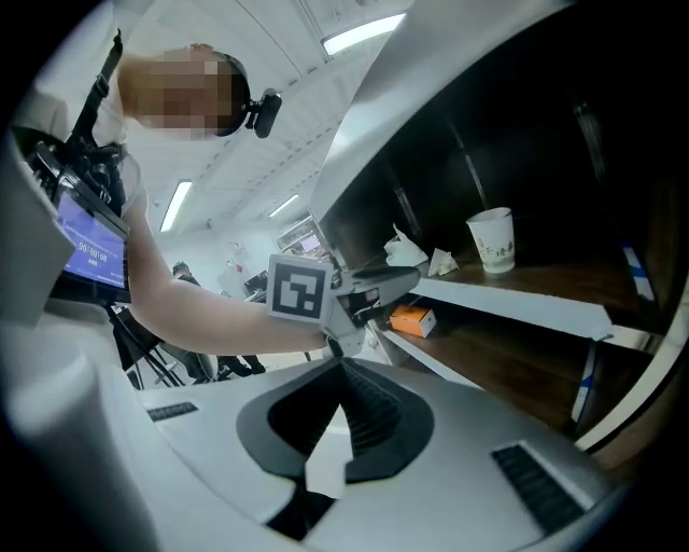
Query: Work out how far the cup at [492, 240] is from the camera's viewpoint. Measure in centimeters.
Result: 18.5 centimeters
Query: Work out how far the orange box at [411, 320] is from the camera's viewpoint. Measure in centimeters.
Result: 55.1 centimeters
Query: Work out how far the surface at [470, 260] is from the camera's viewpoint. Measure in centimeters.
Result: 27.9 centimeters
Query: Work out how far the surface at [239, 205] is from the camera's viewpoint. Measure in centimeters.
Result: 339.1 centimeters
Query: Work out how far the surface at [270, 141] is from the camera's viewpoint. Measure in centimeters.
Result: 203.2 centimeters
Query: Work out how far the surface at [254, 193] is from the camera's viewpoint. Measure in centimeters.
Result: 323.0 centimeters
